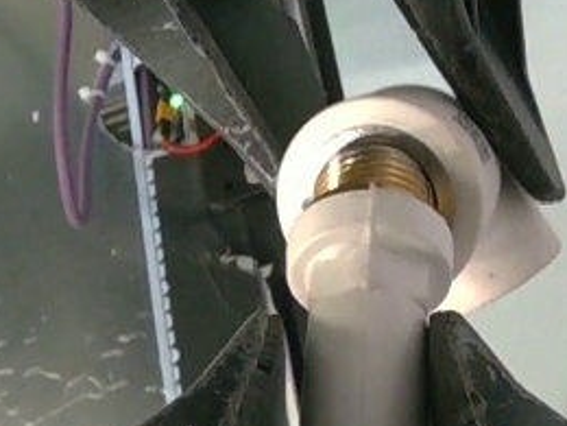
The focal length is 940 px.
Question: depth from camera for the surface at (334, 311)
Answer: 0.138 m

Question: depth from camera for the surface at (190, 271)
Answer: 0.586 m

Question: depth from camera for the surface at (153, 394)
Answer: 0.571 m

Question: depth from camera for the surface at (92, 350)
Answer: 0.594 m

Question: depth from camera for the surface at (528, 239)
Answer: 0.177 m

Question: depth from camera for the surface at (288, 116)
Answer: 0.198 m

